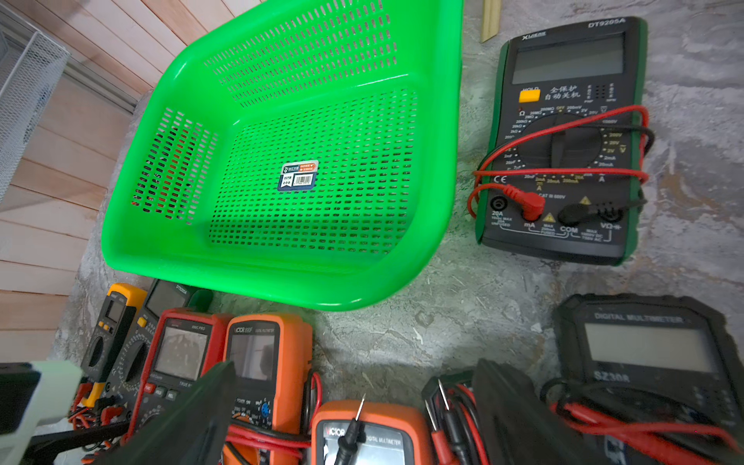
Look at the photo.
After a quarter turn to the left, which edge would the black multimeter @ (652, 347) be closer to, the bottom or top?
top
Should the photographer's focus distance for the red multimeter @ (187, 347) be set nearer or farther compared with that for the black multimeter @ (652, 347)?
farther
If a divider were set up midway between the black multimeter @ (652, 347) and the orange multimeter @ (269, 341), which compartment would the orange multimeter @ (269, 341) end up in, from the camera's view: left or right?
left
